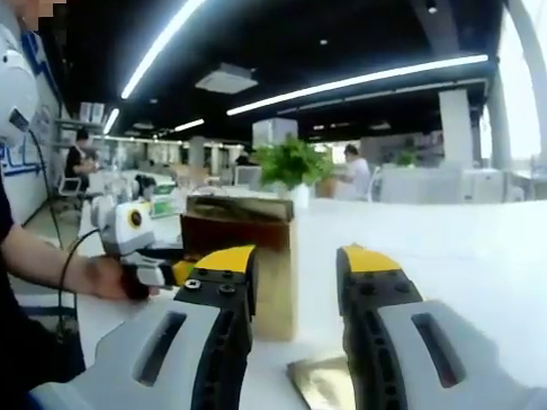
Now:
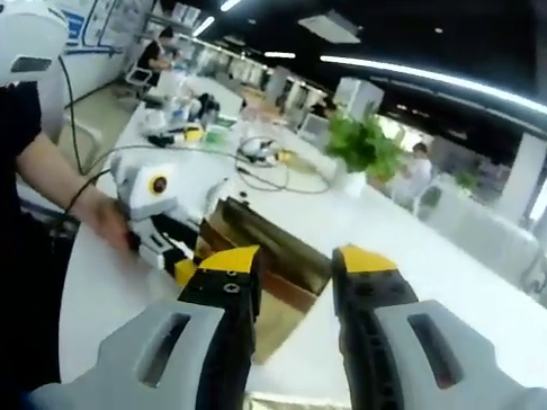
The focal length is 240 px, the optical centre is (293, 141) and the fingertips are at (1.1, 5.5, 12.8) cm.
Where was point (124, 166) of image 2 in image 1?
[102, 212]
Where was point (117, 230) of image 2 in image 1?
[112, 277]
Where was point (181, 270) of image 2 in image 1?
[179, 270]
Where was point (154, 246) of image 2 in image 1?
[149, 263]
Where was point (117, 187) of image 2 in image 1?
[101, 235]
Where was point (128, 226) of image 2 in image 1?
[122, 262]
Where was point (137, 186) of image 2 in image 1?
[119, 221]
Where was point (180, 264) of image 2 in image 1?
[177, 265]
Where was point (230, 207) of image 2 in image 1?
[204, 198]
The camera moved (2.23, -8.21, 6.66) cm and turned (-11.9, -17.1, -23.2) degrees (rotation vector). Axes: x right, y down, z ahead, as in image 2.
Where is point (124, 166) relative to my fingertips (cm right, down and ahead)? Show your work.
In image 1: (102, 212)
Lens distortion: too large to triangulate
Depth by eye ≈ 23.1 cm
Right of the camera ≈ -20.0 cm
Down from the camera ≈ 2.9 cm
From the fingertips = (right, down, depth) − fingertips = (-20.0, 2.9, 23.1) − (1.1, 5.5, 12.8) = (-21.1, -2.6, 10.3) cm
Is that point where the fingertips would close? no
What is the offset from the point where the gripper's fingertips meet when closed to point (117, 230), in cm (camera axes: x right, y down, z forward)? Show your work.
In image 1: (112, 277)
Lens distortion: too large to triangulate
Depth by eye ≈ 23.1 cm
Right of the camera ≈ -22.7 cm
Down from the camera ≈ 11.5 cm
From the fingertips = (right, down, depth) − fingertips = (-22.7, 11.5, 23.1) − (1.1, 5.5, 12.8) = (-23.8, 6.0, 10.3) cm
Is that point where the fingertips would close? no
